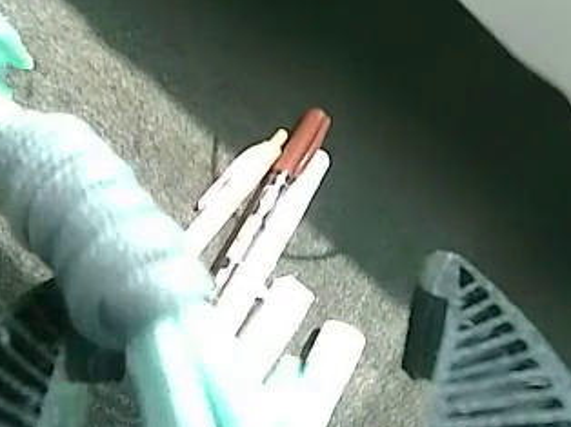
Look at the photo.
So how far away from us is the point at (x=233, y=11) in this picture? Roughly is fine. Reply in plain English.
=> From the lens, the point at (x=233, y=11) is about 409 millimeters away.
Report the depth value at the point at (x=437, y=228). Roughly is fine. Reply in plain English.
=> Seen from the camera, the point at (x=437, y=228) lies at a depth of 435 millimeters.
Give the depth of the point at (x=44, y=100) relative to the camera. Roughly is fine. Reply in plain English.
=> The point at (x=44, y=100) sits 358 millimeters from the camera.
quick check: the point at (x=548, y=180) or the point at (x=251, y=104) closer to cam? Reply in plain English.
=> Of the point at (x=548, y=180) and the point at (x=251, y=104), the camera is closer to the point at (x=251, y=104).
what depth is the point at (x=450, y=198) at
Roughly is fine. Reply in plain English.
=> From the viewpoint of this photo, the point at (x=450, y=198) is 442 millimeters away.
